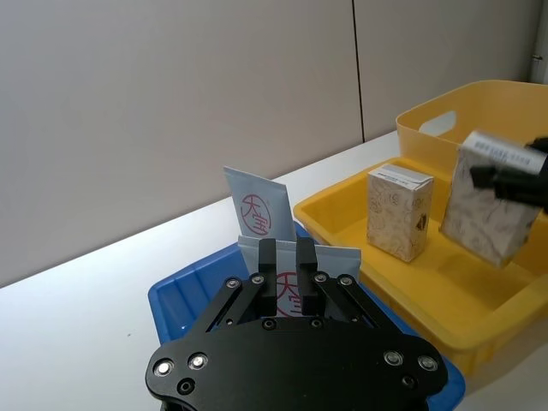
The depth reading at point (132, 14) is 41.3 cm.
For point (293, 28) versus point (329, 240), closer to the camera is point (329, 240).
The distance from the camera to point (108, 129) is 45.8 cm.
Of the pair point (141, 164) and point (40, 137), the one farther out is point (141, 164).
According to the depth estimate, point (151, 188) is 52.8 cm from the camera.
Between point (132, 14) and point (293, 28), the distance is 23.7 cm.
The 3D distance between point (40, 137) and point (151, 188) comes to 16.0 cm.
